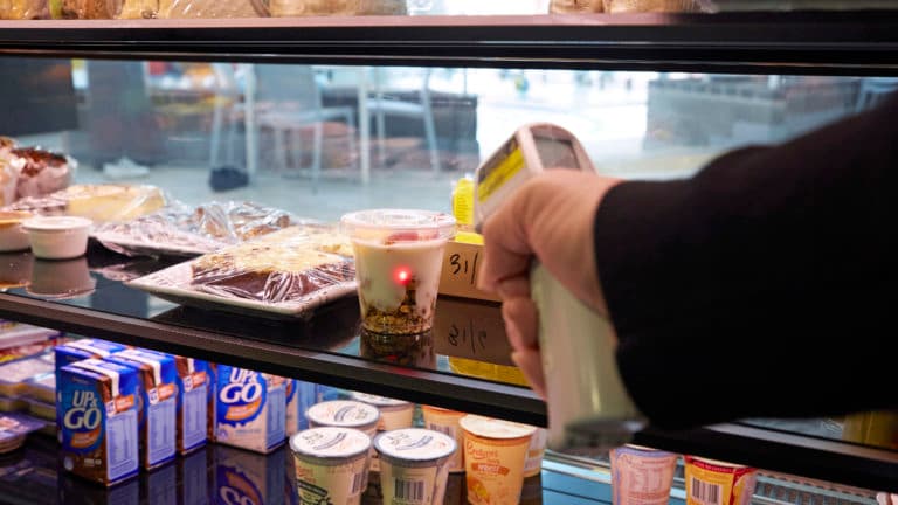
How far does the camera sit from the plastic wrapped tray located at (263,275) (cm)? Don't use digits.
one hundred fourteen centimetres
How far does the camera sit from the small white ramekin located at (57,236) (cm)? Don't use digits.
one hundred thirty centimetres
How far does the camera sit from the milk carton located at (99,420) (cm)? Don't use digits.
one hundred thirty centimetres
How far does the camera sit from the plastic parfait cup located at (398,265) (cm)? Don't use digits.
one hundred four centimetres
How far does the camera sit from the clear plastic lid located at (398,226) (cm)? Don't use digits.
one hundred five centimetres
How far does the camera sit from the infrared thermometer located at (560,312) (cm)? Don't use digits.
eighty-one centimetres
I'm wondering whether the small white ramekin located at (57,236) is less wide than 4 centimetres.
no
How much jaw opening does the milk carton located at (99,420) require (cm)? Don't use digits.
seven centimetres
